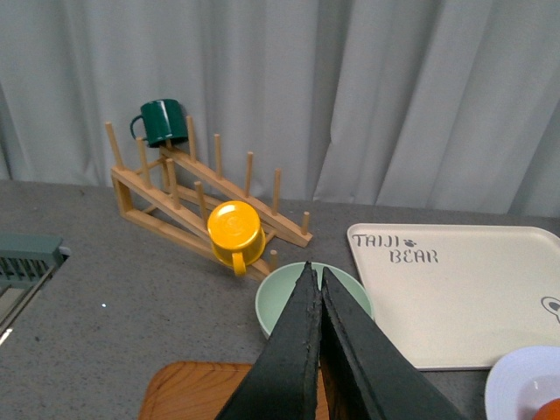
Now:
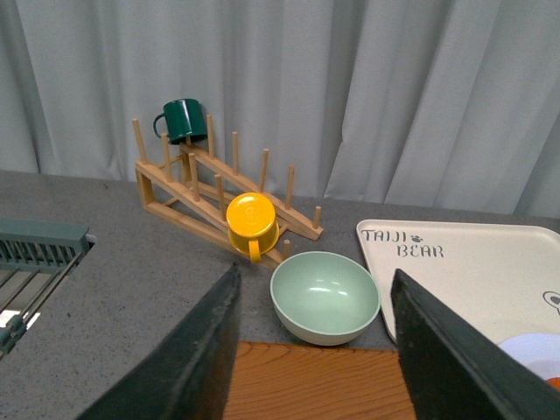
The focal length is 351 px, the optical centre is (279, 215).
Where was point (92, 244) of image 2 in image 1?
[66, 257]
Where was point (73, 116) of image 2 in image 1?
[43, 119]
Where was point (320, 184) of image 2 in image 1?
[309, 186]
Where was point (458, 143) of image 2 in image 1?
[451, 142]
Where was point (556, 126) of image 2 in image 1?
[551, 123]
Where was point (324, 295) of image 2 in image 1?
hidden
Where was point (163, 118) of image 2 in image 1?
[140, 120]
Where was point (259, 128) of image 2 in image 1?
[243, 129]
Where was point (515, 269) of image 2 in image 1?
[512, 273]
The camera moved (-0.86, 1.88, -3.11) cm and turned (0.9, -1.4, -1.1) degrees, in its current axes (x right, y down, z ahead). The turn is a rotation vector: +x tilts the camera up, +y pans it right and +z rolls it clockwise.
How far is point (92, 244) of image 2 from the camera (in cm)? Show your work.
Match in image 1: (66, 257)
Lens distortion: small
With the camera's turn undone = (66, 257) rotated by (-0.9, 1.4, 1.1) degrees = (76, 258)
Disparity in x = 76 − 92 = -16 px
Pixels from centre = 76 − 279 = -203 px
Depth = (focal length × move right − pixels from centre × move ahead) / disparity = (351 × (-0.86) − (-203) × (-3.11)) / (-16) = (-301.86 − 631.33) / (-16) = -933.19 / (-16) = 58.3 cm
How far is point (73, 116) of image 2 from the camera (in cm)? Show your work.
Match in image 1: (43, 119)
Lens distortion: small
With the camera's turn undone = (43, 119) rotated by (-0.9, 1.4, 1.1) degrees = (58, 122)
Disparity in x = 58 − 73 = -15 px
Pixels from centre = 58 − 279 = -221 px
Depth = (focal length × move right − pixels from centre × move ahead) / disparity = (351 × (-0.86) − (-221) × (-3.11)) / (-15) = (-301.86 − 687.31) / (-15) = -989.17 / (-15) = 65.9 cm
